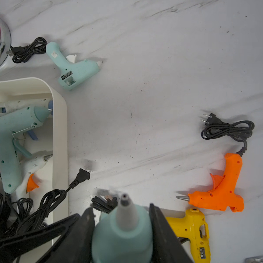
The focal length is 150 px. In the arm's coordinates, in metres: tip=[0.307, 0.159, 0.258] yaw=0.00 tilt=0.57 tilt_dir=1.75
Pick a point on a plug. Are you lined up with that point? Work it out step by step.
Plug: at (81, 176)
Going straight down, the gripper lands at: (123, 215)
Offset right in the image ≈ -0.120 m
Offset up in the image ≈ -0.021 m, ignoring height (the point only appears above the landing spot because of the viewpoint)
Image right, in the arm's axes = (cos(yaw), sin(yaw)) = (cos(0.00), sin(0.00)) = (1.000, 0.000)
Image up, in the arm's axes = (-sin(yaw), cos(yaw)) = (0.000, 1.000)
Move = offset right · image right + offset up · image up = -0.120 · (1.000, 0.000) + (-0.021) · (0.000, 1.000) = (-0.120, -0.021) m
Goal = tip + move = (0.307, 0.159) + (-0.120, -0.021) = (0.187, 0.138) m
Length of the move = √((-0.120)² + (-0.021)²) = 0.122 m
Lined up (within 0.02 m)? 0.122 ≥ 0.02, so no
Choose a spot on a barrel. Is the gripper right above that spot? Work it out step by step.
Barrel: at (123, 232)
Going straight down, the gripper lands at: (123, 215)
Offset right in the image ≈ 0.002 m
Offset up in the image ≈ 0.001 m
Image right, in the arm's axes = (cos(yaw), sin(yaw)) = (cos(0.00), sin(0.00)) = (1.000, 0.000)
Image up, in the arm's axes = (-sin(yaw), cos(yaw)) = (0.000, 1.000)
Move = offset right · image right + offset up · image up = 0.002 · (1.000, 0.000) + 0.001 · (0.000, 1.000) = (0.002, 0.001) m
Goal = tip + move = (0.307, 0.159) + (0.002, 0.001) = (0.309, 0.160) m
Length of the move = √(0.002² + 0.001²) = 0.002 m
Lined up (within 0.02 m)? 0.002 < 0.02, so yes
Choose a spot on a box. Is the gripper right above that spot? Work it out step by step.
Box: at (60, 127)
Going straight down, the gripper lands at: (123, 215)
Offset right in the image ≈ -0.156 m
Offset up in the image ≈ 0.078 m
Image right, in the arm's axes = (cos(yaw), sin(yaw)) = (cos(0.00), sin(0.00)) = (1.000, 0.000)
Image up, in the arm's axes = (-sin(yaw), cos(yaw)) = (0.000, 1.000)
Move = offset right · image right + offset up · image up = -0.156 · (1.000, 0.000) + 0.078 · (0.000, 1.000) = (-0.156, 0.078) m
Goal = tip + move = (0.307, 0.159) + (-0.156, 0.078) = (0.151, 0.237) m
Length of the move = √((-0.156)² + 0.078²) = 0.174 m
Lined up (within 0.02 m)? 0.174 ≥ 0.02, so no
